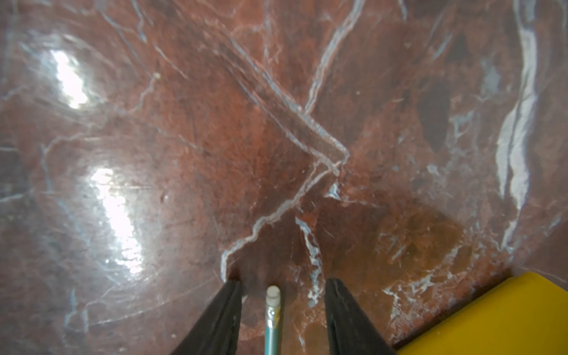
- The yellow tier near (492, 313): how far in front of the fingers, along the direction the hand points in m?
= 0.009
- To have my jaws aim straight at the yellow tier near (492, 313), which way in my camera view: up or down?
= down
- Side offset from my fingertips to the yellow tier near (492, 313) in m? Use signs: + is right.
= 0.125
